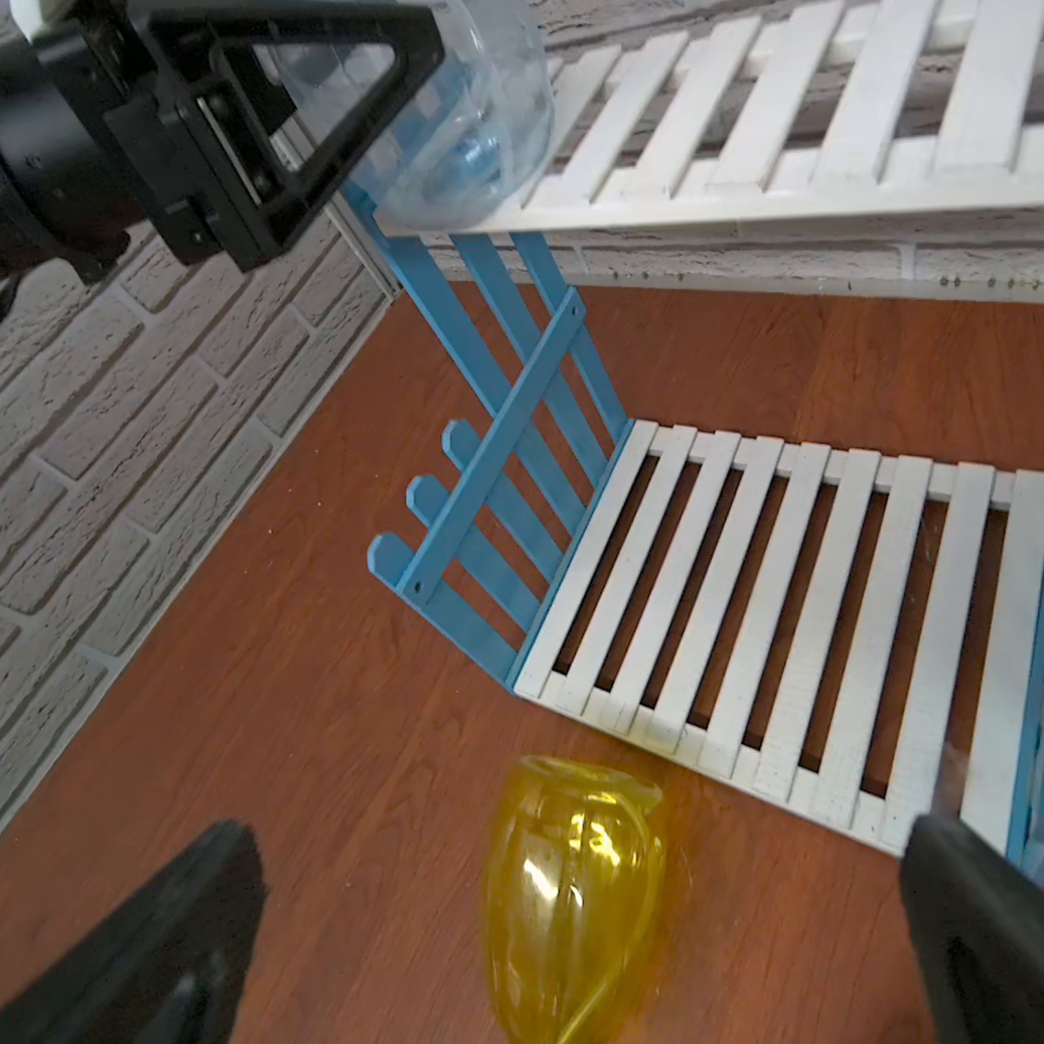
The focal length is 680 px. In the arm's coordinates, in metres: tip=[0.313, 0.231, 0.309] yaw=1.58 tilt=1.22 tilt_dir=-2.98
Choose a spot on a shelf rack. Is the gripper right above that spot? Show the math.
Shelf rack: at (806, 613)
Spot straight below the gripper: (838, 1038)
Error right in the picture ≈ 0.026 m, after correcting for the viewing angle (in raw pixels, the point is left of the landing spot)
Error up in the picture ≈ 0.183 m
Picture right, in the arm's axes = (cos(yaw), sin(yaw)) = (cos(1.58), sin(1.58)) = (-0.009, 1.000)
Picture up, in the arm's axes = (-sin(yaw), cos(yaw)) = (-1.000, -0.009)
Move = error right × picture right + error up × picture up = 0.026 × (-0.009, 1.000) + 0.183 × (-1.000, -0.009) = (-0.183, 0.024) m
Goal = tip + move = (0.313, 0.231) + (-0.183, 0.024) = (0.130, 0.255) m
Length of the move = √((-0.183)² + 0.024²) = 0.185 m
Lined up (within 0.02 m)? 0.185 ≥ 0.02, so no
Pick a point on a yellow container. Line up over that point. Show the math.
Yellow container: at (576, 927)
Spot straight below the gripper: (838, 1038)
Error right in the picture ≈ -0.099 m
Error up in the picture ≈ 0.034 m
Picture right, in the arm's axes = (cos(yaw), sin(yaw)) = (cos(1.58), sin(1.58)) = (-0.009, 1.000)
Picture up, in the arm's axes = (-sin(yaw), cos(yaw)) = (-1.000, -0.009)
Move = error right × picture right + error up × picture up = -0.099 × (-0.009, 1.000) + 0.034 × (-1.000, -0.009) = (-0.033, -0.099) m
Goal = tip + move = (0.313, 0.231) + (-0.033, -0.099) = (0.280, 0.132) m
Length of the move = √((-0.033)² + (-0.099)²) = 0.104 m
Lined up already (within 0.02 m)? 0.104 ≥ 0.02, so no
